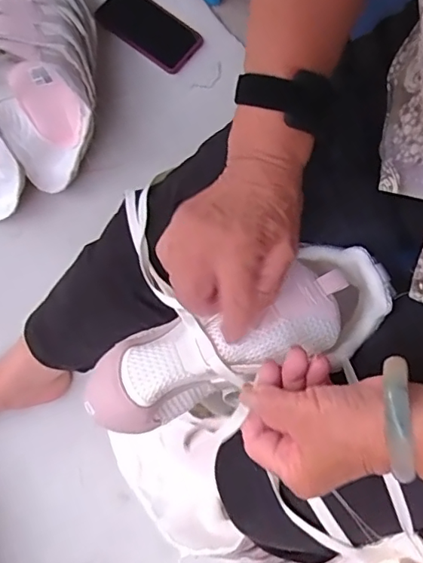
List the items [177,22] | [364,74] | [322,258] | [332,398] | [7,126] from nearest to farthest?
1. [332,398]
2. [364,74]
3. [322,258]
4. [7,126]
5. [177,22]

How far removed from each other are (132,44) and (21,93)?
7.77 inches

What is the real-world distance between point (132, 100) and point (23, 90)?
0.15m

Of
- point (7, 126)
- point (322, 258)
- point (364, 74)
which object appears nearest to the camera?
point (364, 74)

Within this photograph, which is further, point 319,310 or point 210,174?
point 210,174

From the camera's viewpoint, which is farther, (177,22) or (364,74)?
(177,22)

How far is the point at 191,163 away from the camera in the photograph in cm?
44.7

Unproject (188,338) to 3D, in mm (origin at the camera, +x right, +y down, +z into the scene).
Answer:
(-15, 39, 381)

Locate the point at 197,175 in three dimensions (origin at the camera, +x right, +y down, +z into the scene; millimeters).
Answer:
(-11, -89, 430)

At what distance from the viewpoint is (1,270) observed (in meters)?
0.76

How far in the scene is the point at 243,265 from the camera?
0.32 m

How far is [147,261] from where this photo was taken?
41.1 centimetres

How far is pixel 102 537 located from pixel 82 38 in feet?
2.18

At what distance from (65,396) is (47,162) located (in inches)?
12.90

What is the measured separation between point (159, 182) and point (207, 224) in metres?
0.16

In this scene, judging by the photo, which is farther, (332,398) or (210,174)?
(210,174)

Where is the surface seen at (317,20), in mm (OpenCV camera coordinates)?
(64, -158, 296)

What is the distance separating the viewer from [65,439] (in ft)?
2.44

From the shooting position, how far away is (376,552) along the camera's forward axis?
0.38 meters

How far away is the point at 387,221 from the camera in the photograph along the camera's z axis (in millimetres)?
425

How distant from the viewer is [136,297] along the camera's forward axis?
434mm

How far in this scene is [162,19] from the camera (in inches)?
31.92

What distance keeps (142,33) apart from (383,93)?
55.2 centimetres
